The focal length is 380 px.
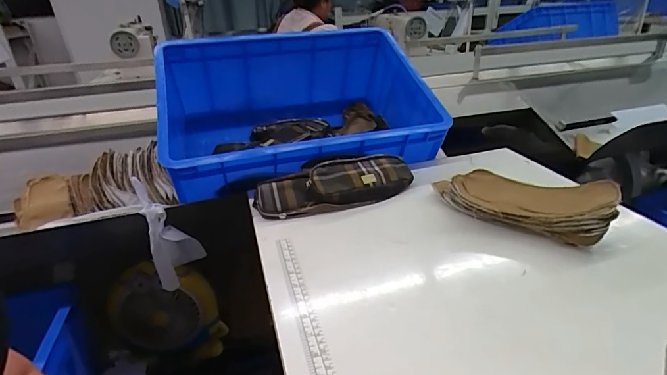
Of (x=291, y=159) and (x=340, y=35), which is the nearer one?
(x=291, y=159)

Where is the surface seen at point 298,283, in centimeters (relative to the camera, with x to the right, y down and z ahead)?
(-4.1, 11.3, 45.0)

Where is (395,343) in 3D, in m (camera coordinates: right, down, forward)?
(0.091, 0.231, 0.569)

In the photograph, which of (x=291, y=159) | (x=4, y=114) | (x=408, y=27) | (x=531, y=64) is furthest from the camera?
(x=408, y=27)

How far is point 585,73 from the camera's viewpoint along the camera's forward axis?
1278 millimetres

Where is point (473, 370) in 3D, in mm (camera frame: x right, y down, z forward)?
(193, 253, 529)

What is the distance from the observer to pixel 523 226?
50.7 centimetres

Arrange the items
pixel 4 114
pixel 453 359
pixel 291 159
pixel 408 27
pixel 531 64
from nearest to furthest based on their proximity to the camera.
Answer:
pixel 453 359 < pixel 291 159 < pixel 4 114 < pixel 531 64 < pixel 408 27

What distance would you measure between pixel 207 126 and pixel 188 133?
0.149 ft

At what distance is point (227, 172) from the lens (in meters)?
0.637

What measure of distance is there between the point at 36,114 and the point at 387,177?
798mm

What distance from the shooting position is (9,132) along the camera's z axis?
84.9 centimetres

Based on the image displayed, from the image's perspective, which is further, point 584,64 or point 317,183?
point 584,64

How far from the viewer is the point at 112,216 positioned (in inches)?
24.52

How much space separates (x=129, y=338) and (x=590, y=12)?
83.24 inches

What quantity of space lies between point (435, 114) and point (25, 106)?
88.9cm

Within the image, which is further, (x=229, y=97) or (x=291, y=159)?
(x=229, y=97)

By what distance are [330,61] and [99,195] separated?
0.538 metres

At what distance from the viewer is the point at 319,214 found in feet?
1.921

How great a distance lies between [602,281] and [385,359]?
11.99 inches

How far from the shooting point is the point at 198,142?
859 mm

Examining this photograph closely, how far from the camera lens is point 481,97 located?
1.093 m

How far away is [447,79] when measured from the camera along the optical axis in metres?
1.183
